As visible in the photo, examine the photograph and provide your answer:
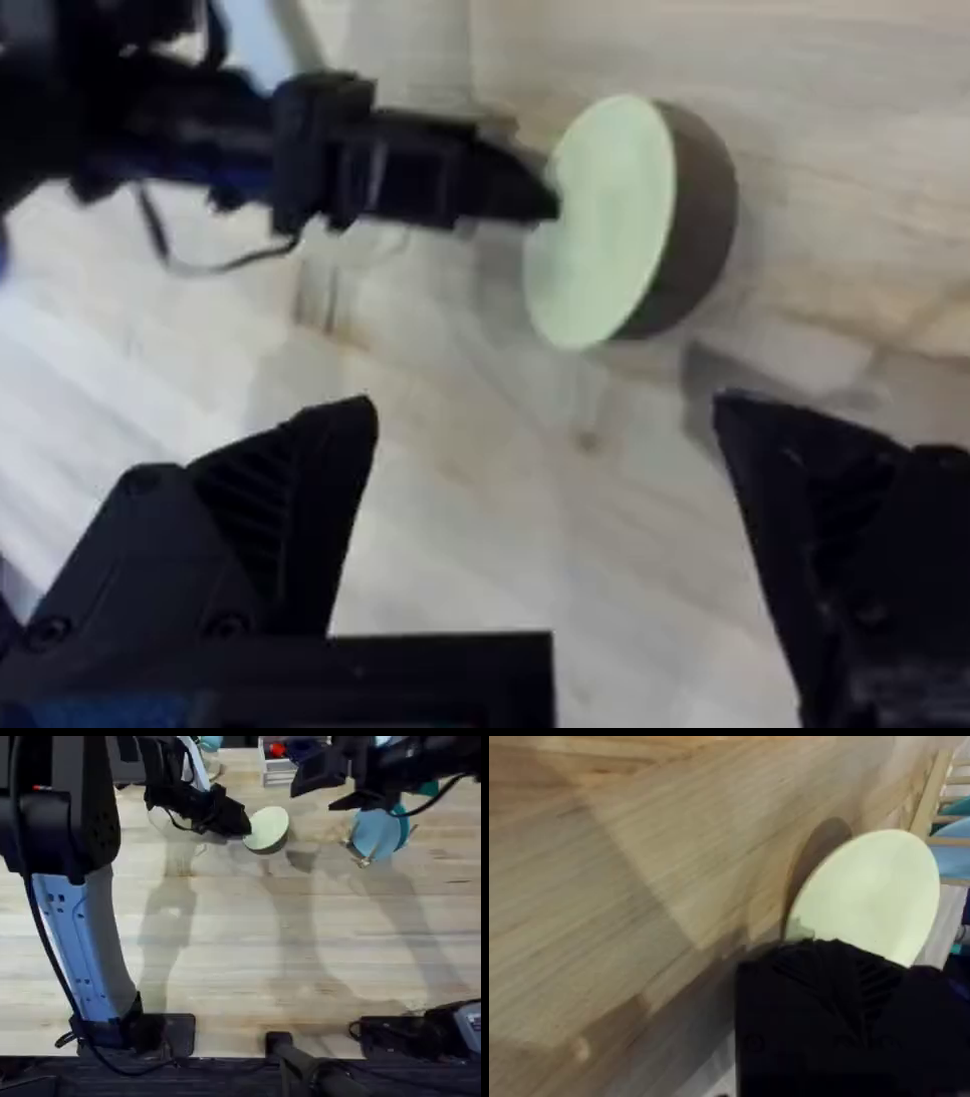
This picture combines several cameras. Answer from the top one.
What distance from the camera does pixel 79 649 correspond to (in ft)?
0.389

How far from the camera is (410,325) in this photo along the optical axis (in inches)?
17.37

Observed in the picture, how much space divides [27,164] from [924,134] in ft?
1.172

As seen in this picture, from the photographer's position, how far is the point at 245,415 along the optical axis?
54.6 centimetres

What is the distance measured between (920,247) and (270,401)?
41.1 cm

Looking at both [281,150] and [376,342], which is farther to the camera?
[376,342]

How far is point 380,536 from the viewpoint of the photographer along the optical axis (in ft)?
1.530

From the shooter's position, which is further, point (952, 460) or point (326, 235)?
point (326, 235)

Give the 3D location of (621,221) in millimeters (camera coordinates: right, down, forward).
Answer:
(59, -62, 317)

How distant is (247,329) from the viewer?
53.8cm

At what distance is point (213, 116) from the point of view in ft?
1.097

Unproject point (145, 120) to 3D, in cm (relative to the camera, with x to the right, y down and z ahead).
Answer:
(-15.1, -10.8, 33.9)

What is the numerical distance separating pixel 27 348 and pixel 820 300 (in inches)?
29.09

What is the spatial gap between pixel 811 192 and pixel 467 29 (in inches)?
8.36

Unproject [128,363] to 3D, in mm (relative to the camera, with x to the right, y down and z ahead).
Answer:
(-295, -1, 640)

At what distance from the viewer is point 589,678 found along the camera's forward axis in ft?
1.240

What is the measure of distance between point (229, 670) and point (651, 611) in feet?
0.924

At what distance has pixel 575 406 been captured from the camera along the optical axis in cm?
37.5

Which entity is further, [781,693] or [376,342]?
[376,342]

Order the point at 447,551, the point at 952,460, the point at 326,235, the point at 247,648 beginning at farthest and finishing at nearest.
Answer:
1. the point at 326,235
2. the point at 447,551
3. the point at 952,460
4. the point at 247,648

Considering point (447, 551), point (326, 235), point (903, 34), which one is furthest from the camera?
point (326, 235)

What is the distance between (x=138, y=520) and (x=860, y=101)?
0.291 meters

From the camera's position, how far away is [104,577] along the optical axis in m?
0.133
